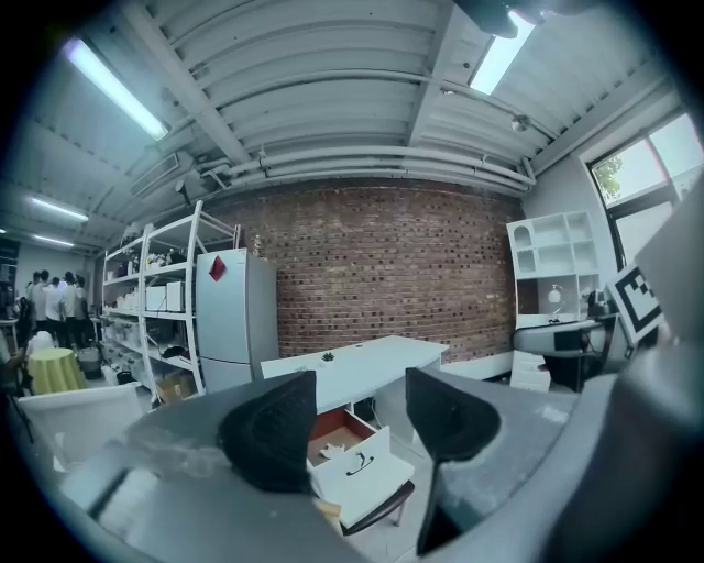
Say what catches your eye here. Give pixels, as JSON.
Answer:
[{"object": "drawer", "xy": [356, 474]}]

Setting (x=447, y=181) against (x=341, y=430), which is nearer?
(x=341, y=430)

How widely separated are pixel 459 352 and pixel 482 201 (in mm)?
1884

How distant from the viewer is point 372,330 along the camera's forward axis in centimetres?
159.8

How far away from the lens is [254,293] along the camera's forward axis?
1.169 meters

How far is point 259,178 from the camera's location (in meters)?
1.498

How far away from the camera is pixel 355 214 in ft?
5.522

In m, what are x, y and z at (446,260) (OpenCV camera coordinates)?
(0.966, -0.251, 1.644)

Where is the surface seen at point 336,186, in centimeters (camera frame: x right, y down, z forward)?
(-22.5, -110.3, 171.5)

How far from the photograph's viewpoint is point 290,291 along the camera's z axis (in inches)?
64.05

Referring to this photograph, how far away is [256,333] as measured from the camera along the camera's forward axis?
3.785ft

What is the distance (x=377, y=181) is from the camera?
5.643 feet

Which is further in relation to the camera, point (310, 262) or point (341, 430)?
point (310, 262)

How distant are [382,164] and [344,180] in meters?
0.464

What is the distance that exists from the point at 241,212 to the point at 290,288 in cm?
118.1

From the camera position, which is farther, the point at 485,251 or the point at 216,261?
the point at 485,251

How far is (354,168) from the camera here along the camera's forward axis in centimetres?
156.8

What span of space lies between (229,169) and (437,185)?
7.785ft
